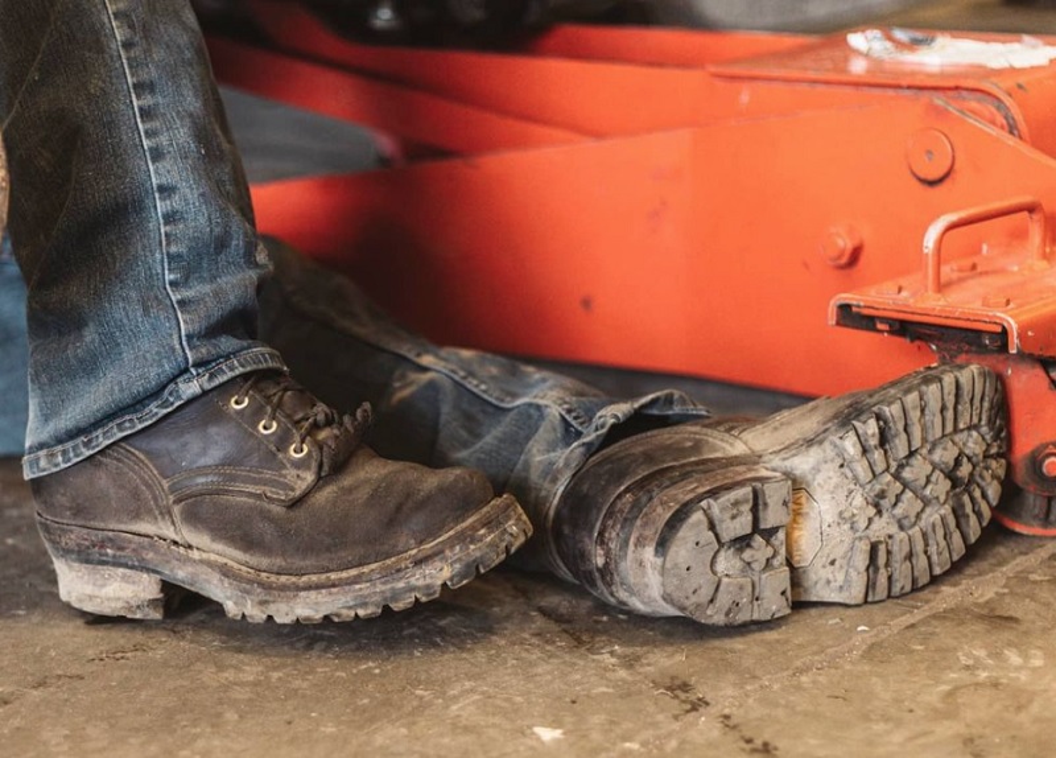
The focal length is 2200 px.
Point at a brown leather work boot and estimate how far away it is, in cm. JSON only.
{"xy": [267, 515], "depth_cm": 133.6}
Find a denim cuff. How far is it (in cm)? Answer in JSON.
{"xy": [149, 410], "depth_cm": 135.0}
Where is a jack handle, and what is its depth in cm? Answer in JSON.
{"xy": [978, 218], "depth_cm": 140.5}
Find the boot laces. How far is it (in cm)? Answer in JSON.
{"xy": [305, 415], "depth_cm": 136.2}
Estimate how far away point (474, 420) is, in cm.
153.2
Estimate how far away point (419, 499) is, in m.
1.328
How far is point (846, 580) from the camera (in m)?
1.362
